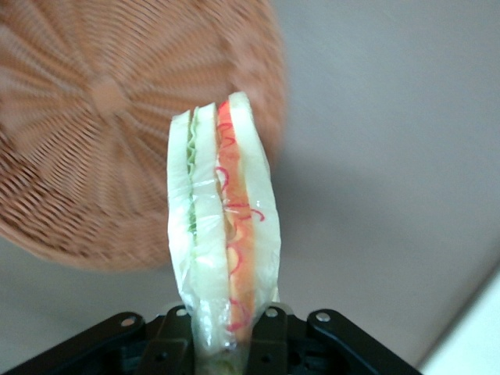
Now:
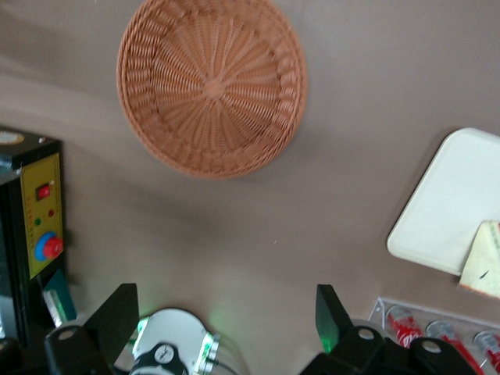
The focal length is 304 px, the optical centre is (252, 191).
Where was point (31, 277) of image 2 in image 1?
out of view
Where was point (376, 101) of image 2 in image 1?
[407, 154]
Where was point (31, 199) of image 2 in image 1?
out of view
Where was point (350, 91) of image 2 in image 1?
[363, 131]
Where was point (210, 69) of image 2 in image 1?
[103, 61]
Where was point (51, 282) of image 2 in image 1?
out of view
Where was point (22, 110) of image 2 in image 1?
out of view
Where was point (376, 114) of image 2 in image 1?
[406, 178]
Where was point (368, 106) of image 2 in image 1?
[392, 162]
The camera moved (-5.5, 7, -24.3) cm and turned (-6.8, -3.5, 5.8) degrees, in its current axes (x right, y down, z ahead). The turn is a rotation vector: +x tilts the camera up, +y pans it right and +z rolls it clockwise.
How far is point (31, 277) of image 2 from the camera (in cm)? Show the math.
Same point in image 1: out of view, so can't triangulate
Depth by eye: about 56.8 cm
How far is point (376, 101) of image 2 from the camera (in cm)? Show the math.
Same point in image 1: (407, 154)
Lens distortion: small
Corrected for the turn = (407, 154) rotated by (6.8, 3.5, -5.8) degrees = (429, 97)
Shift in x = 429 - 376 = 53 px
Pixels from centre = 429 - 252 = 177 px
Depth = (focal length * move right - pixels from centre * move ahead) / shift = (304 * (-5.5) - 177 * (-24.3)) / 53 = (-1672 - (-4301.1)) / 53 = 2629.1 / 53 = 49.6 cm
